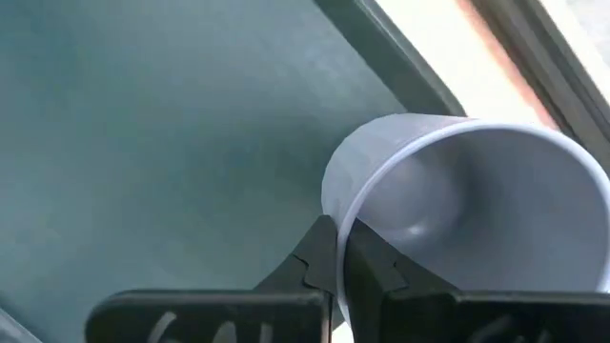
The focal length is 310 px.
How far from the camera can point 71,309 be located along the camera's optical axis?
22.5 cm

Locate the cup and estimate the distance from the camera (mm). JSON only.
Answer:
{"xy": [457, 199], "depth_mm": 157}

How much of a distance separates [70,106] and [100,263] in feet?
0.362

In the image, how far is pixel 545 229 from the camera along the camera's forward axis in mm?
116

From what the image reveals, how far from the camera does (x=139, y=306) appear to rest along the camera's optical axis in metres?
0.035

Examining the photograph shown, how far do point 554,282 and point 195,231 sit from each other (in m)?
0.196

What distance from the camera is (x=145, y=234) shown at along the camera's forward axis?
0.216 metres

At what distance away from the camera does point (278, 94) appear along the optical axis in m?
0.201

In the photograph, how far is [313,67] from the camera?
0.651ft

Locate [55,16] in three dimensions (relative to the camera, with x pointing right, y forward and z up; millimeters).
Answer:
(-158, 195, 100)

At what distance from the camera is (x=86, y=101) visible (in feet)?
0.665

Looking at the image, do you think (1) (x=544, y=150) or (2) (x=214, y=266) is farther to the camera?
(2) (x=214, y=266)

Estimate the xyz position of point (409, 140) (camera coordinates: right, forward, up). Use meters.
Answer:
(0.028, 0.084, 0.009)

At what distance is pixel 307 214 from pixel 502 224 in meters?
0.116

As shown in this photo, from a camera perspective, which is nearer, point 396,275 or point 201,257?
point 396,275

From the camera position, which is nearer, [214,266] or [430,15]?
[430,15]

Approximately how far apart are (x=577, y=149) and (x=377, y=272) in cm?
7.4

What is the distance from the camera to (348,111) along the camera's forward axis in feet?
0.664
